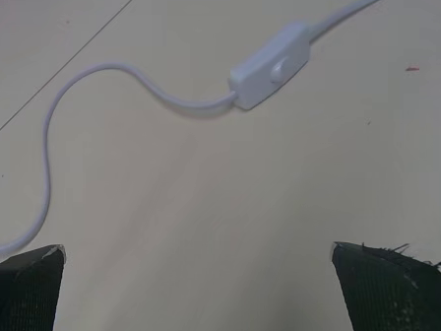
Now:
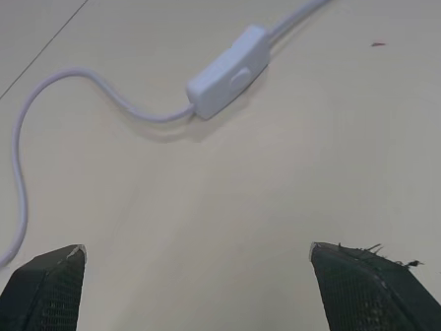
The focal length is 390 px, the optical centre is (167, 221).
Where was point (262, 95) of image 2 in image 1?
[304, 87]
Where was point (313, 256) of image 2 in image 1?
on the gripper
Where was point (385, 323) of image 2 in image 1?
on the gripper
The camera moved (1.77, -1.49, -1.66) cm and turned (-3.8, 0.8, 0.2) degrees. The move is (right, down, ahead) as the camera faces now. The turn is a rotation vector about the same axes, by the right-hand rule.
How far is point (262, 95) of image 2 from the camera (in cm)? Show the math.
Same point in image 1: (304, 87)
Lens distortion: small
Without the rotation = (304, 87) rotated by (3.8, -0.8, -0.2) degrees = (301, 58)
Shift in x = 301 − 262 = 39 px
Pixels from centre = 301 − 167 = 134 px
Depth = (focal length × move right − pixels from centre × move ahead) ÷ shift = (390 × 1.77 − 134 × (-1.66)) ÷ 39 = (690.3 − (-222.44)) ÷ 39 = 912.74 ÷ 39 = 23.4 cm
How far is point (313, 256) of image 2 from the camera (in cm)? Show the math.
Same point in image 1: it moves with the camera, so can't triangulate
Depth ≈ 10.4 cm
